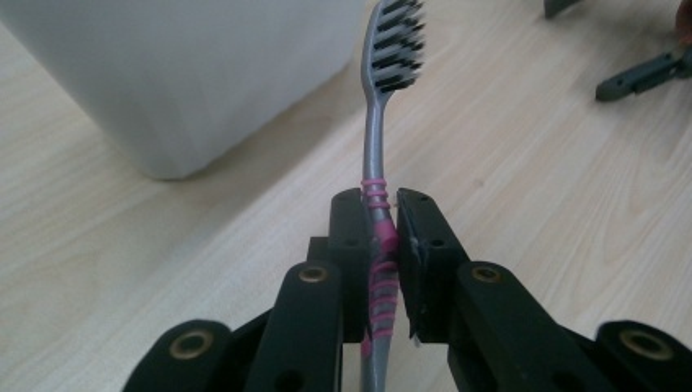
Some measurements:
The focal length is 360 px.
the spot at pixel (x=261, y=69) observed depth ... 155 mm.
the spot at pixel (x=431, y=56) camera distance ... 242 mm.
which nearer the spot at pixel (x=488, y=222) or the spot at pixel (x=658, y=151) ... The spot at pixel (x=488, y=222).
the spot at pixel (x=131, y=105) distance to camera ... 121 mm.
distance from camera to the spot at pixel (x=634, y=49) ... 285 mm.
